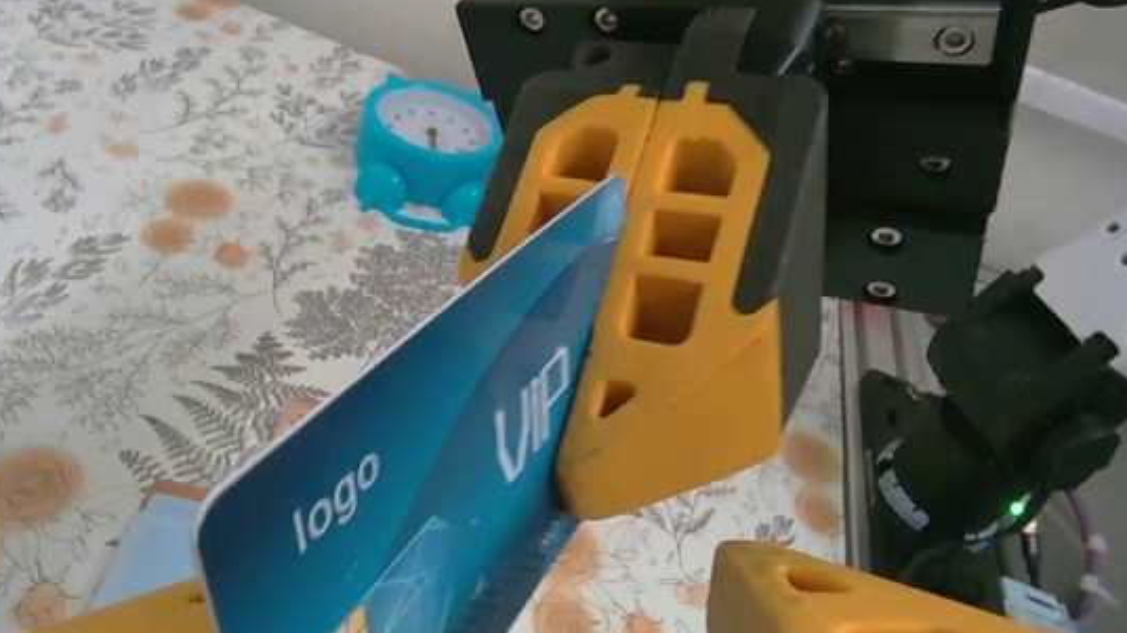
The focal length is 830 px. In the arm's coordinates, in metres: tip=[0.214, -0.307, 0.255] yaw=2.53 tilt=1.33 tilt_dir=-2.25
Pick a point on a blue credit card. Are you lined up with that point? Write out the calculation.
Blue credit card: pixel (375, 552)
Where the gripper would land if lowered straight down: (501, 620)
Error right in the picture ~ -0.017 m
Error up in the picture ~ -0.007 m (measured in the arm's xy plane; from this camera angle, the point appears above the landing spot)
Picture right, in the arm's axes = (cos(yaw), sin(yaw)) = (cos(2.53), sin(2.53)) = (-0.819, 0.574)
Picture up, in the arm's axes = (-sin(yaw), cos(yaw)) = (-0.574, -0.819)
Move = error right * picture right + error up * picture up = -0.017 * (-0.819, 0.574) + (-0.007) * (-0.574, -0.819) = (0.018, -0.004) m
Goal = tip + move = (0.214, -0.307) + (0.018, -0.004) = (0.232, -0.311) m
Distance to move = sqrt(0.018**2 + (-0.004)**2) = 0.018 m
Lined up (within 0.02 m)? 0.018 < 0.02, so yes
